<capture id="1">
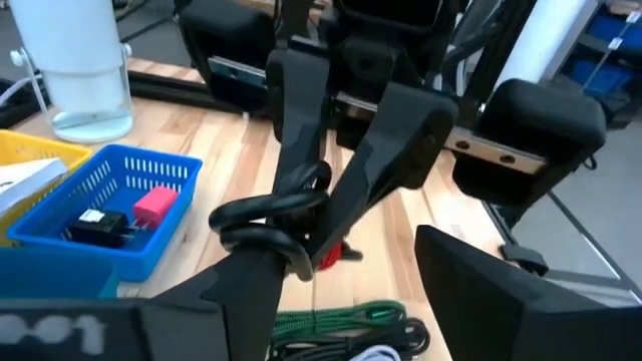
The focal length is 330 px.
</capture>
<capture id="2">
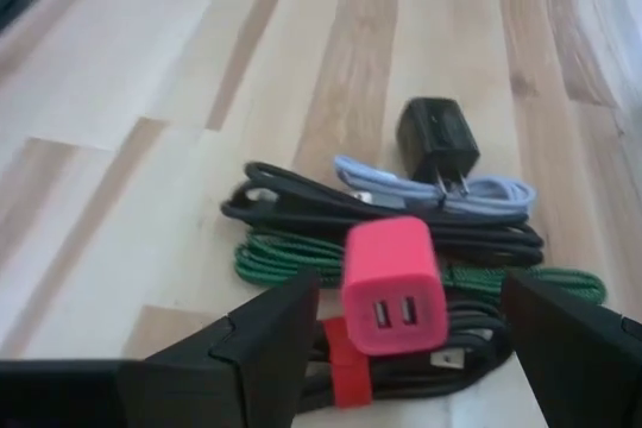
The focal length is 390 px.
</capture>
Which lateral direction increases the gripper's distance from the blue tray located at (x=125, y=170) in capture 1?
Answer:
right
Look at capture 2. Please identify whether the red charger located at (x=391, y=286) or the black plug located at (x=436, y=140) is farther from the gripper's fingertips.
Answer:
black plug
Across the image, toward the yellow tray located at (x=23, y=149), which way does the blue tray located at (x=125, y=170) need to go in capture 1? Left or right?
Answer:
left
